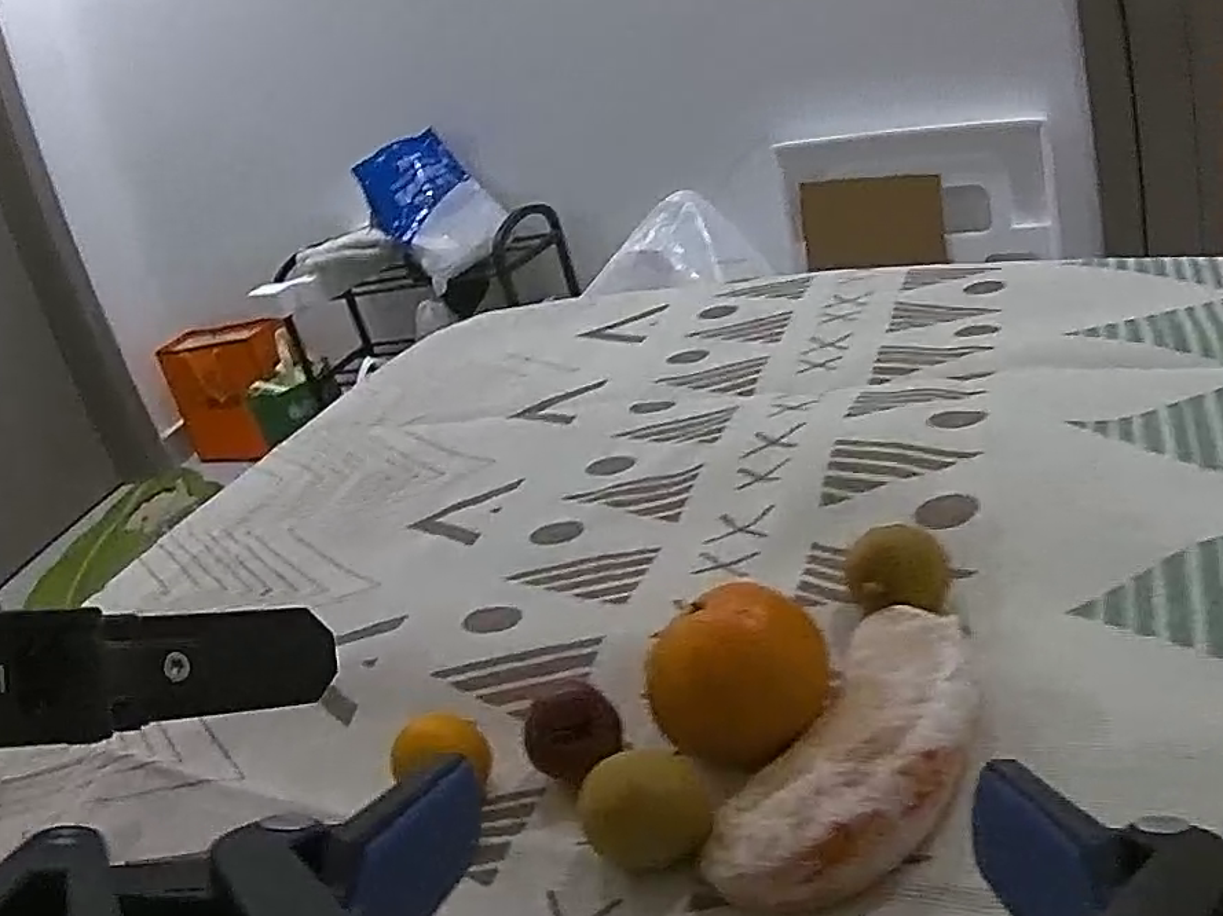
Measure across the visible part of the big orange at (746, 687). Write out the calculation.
True size: about 3.8 cm
Edges: (681, 612), (793, 741)
Size in pixels = sqrt((793 - 681)^2 + (741 - 612)^2) = 171 px
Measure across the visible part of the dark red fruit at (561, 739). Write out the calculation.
True size: about 2.4 cm
Edges: (532, 764), (608, 700)
Size in pixels = sqrt((608 - 532)^2 + (764 - 700)^2) = 99 px
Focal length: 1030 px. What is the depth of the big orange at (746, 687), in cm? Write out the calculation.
Distance from the camera = focal length * true size / size in pixels = 1030 * 3.8 / 171 = 22.9 cm
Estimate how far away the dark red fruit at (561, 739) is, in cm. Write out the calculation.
Distance from the camera = focal length * true size / size in pixels = 1030 * 2.4 / 99 = 25.0 cm
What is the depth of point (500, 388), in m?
0.473
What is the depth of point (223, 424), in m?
2.371
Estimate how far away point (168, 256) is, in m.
2.318
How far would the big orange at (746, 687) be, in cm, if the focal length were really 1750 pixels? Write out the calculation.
Distance from the camera = focal length * true size / size in pixels = 1750 * 3.8 / 171 = 38.9 cm
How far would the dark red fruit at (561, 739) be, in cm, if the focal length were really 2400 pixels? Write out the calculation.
Distance from the camera = focal length * true size / size in pixels = 2400 * 2.4 / 99 = 58.2 cm
